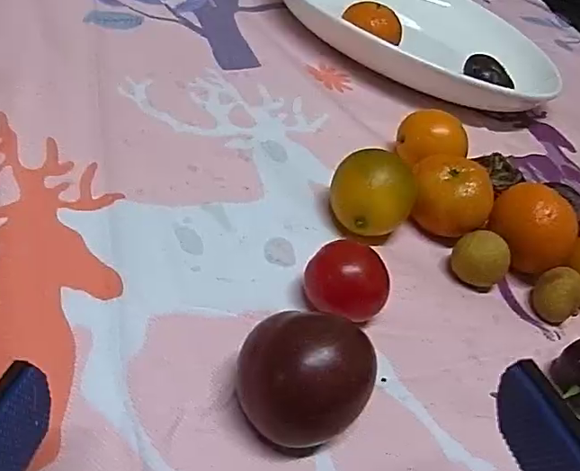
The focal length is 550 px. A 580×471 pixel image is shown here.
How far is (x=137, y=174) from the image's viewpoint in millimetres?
225

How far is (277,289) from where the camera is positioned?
0.677ft

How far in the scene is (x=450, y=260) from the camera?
250 millimetres

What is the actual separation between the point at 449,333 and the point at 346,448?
0.072 meters

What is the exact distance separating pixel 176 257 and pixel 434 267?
116 mm

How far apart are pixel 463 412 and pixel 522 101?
241 mm

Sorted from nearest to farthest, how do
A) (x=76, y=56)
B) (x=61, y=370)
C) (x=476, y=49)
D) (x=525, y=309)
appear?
(x=61, y=370)
(x=525, y=309)
(x=76, y=56)
(x=476, y=49)

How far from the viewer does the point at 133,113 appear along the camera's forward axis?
255 millimetres

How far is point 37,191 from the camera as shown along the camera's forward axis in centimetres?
19.8

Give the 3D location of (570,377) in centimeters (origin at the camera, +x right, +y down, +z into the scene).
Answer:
(11.3, 5.8, 19.8)

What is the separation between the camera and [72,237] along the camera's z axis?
189 mm

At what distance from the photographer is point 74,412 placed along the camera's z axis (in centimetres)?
14.6

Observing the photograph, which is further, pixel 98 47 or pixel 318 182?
pixel 98 47

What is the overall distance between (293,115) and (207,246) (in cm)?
11.5

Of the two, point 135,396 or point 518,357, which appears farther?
point 518,357

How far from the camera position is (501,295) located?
24.4 cm

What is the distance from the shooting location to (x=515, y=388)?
0.337 feet

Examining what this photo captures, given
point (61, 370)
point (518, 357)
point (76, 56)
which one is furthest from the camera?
point (76, 56)

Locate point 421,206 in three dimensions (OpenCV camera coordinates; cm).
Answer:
(6.1, -1.3, 25.1)

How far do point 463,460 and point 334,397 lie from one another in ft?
0.211

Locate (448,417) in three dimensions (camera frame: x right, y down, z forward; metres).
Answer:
(0.057, 0.065, 0.186)

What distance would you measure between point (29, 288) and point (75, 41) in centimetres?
17.7

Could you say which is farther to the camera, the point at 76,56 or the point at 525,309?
the point at 76,56
